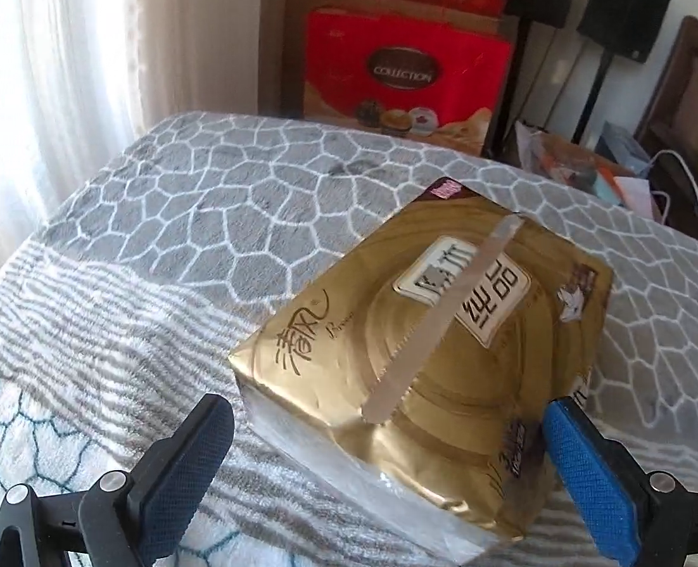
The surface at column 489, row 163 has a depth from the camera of 30 centimeters.
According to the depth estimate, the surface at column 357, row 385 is 10 centimeters from the camera.
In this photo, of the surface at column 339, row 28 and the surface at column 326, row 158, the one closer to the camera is the surface at column 326, row 158.
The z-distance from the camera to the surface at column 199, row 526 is 11 centimeters.
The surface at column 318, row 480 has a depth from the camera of 13 centimeters.
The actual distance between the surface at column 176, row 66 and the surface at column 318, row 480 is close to 45 centimeters.
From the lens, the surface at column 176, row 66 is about 38 centimeters away.
